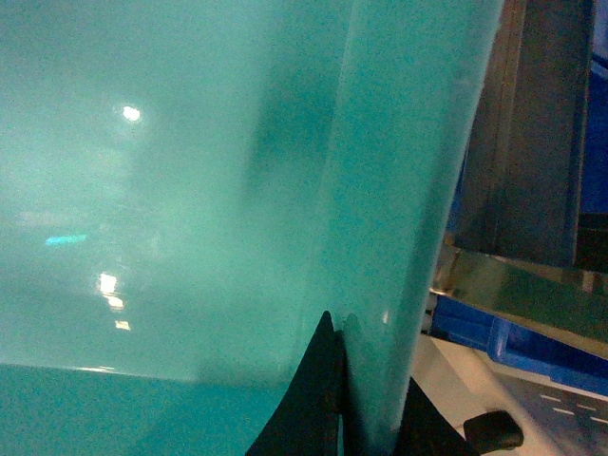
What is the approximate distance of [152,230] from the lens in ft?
0.522

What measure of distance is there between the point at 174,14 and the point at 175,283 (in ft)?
0.357

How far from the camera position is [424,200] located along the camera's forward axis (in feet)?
0.201

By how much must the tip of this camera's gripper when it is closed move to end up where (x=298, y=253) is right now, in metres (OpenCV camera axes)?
(-0.015, -0.016, 0.064)

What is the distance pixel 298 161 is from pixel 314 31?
2.05 inches

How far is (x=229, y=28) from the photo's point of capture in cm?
15.1

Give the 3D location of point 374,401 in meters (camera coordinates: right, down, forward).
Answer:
(0.012, 0.030, 0.070)

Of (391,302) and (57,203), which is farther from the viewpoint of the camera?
(57,203)

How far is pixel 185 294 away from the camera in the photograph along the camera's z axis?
0.538 ft

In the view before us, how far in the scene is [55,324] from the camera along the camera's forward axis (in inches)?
6.31

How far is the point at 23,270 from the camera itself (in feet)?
0.511

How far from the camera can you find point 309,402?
0.068 metres

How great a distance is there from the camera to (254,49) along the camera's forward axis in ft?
0.503

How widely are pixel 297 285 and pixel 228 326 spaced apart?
0.036m

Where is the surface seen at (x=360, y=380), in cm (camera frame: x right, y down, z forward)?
(1.0, 2.9, 7.8)

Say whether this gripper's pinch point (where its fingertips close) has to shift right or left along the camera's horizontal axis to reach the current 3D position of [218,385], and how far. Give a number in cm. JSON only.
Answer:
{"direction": "left", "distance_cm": 5.1}

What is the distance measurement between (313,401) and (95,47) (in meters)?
0.156

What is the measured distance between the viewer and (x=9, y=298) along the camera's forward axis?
15.7 centimetres

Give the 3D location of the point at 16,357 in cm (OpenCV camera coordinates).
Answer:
(-12.4, 5.0, 15.8)

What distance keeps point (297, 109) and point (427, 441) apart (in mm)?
131

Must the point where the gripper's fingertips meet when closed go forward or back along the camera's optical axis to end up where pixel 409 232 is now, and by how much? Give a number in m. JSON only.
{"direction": "back", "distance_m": 0.037}

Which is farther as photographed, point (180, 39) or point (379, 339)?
point (180, 39)

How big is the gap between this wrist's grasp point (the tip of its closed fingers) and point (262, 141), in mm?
90

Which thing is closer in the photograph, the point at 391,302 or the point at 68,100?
the point at 391,302

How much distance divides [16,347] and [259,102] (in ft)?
0.474
